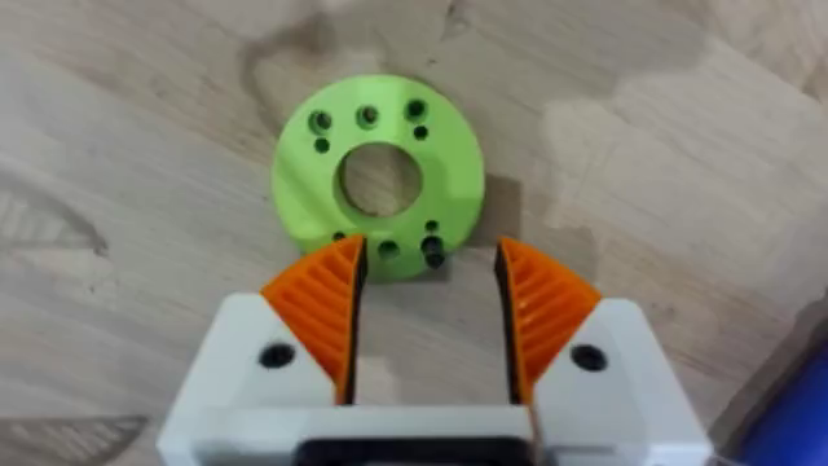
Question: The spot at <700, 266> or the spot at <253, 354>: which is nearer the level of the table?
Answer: the spot at <700, 266>

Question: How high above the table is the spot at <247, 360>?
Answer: about 0.114 meters

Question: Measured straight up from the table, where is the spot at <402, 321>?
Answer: about 0.000 meters

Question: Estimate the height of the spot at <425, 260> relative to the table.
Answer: about 0.023 meters

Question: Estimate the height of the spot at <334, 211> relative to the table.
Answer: about 0.019 meters

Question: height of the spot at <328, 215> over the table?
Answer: about 0.019 meters

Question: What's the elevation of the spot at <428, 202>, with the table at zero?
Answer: about 0.019 meters

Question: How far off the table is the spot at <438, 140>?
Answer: about 0.018 meters

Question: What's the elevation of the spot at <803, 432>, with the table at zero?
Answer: about 0.025 meters

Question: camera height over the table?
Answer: about 0.207 meters

